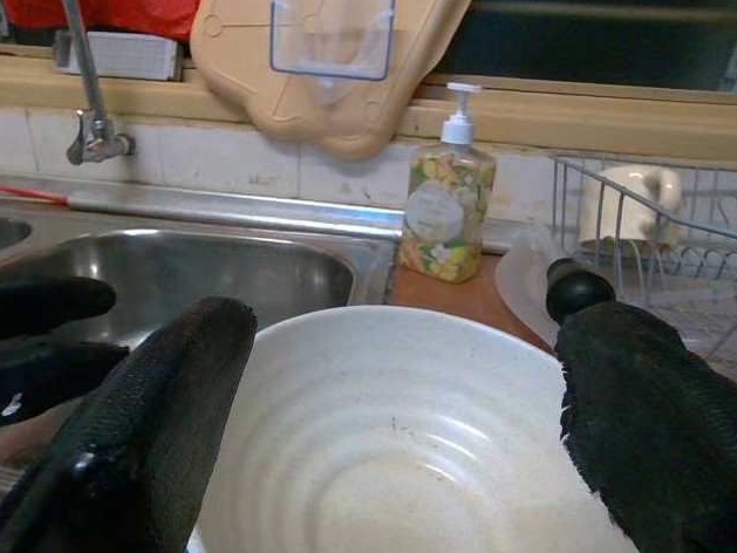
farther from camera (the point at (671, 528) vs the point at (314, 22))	the point at (314, 22)
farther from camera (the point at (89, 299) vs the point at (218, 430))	the point at (89, 299)
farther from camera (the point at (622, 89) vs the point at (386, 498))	the point at (622, 89)
